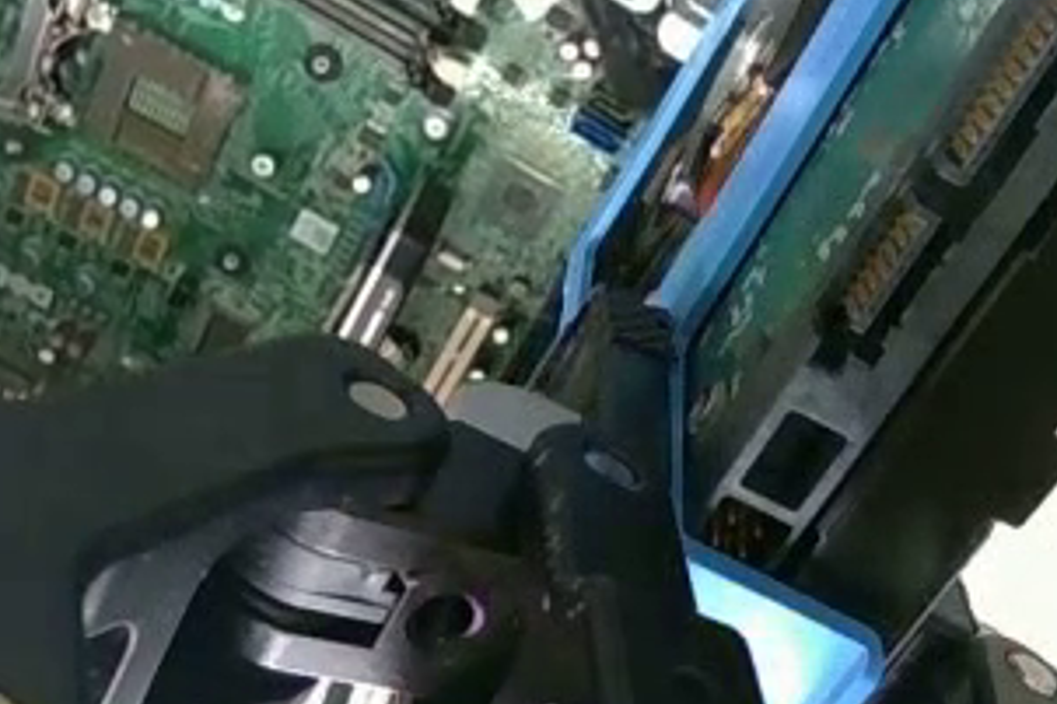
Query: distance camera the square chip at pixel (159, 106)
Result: 429 mm
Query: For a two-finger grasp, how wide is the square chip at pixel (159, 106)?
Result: 42 mm
